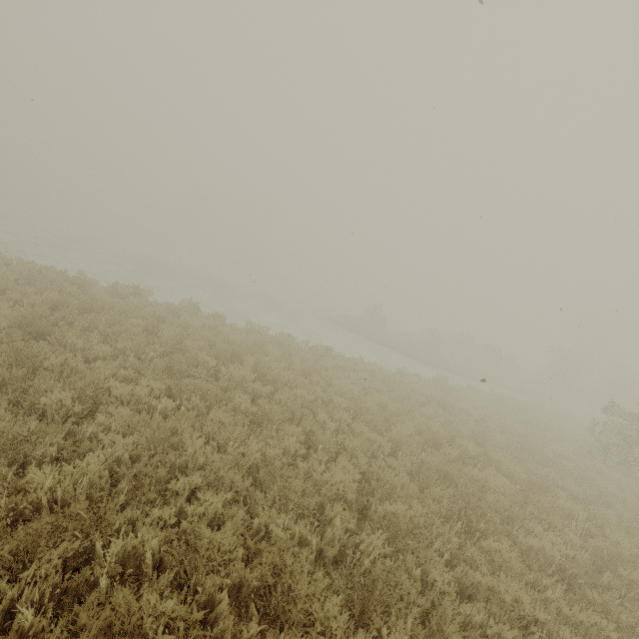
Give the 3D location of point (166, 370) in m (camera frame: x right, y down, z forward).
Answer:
(-3.48, 1.17, 7.26)

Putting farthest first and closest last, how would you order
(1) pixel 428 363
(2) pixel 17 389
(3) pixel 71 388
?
(1) pixel 428 363
(3) pixel 71 388
(2) pixel 17 389

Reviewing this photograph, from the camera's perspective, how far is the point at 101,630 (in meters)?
2.67

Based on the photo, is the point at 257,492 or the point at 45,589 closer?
the point at 45,589

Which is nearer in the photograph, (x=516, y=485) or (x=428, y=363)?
(x=516, y=485)

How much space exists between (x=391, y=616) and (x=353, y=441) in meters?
3.27

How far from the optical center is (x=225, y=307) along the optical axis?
768 inches

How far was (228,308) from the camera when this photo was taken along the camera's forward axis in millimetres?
19547

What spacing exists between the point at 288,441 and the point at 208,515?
7.13 feet

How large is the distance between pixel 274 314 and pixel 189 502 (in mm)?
19100

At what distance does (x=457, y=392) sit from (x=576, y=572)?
10.3m

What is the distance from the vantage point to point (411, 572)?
430 centimetres

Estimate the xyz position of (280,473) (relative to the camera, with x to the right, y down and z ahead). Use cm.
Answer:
(-62, 243, 504)

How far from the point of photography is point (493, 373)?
3150 centimetres

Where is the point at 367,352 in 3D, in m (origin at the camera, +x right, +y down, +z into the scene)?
(3.29, 2.27, 21.70)

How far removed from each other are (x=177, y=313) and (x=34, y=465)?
924cm

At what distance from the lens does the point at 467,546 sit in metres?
5.01

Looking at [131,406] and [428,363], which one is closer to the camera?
[131,406]

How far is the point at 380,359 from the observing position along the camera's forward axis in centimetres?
2100

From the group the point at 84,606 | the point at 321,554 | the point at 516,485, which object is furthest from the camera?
the point at 516,485

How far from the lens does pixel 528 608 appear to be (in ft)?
13.3

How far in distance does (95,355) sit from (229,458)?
15.1 feet
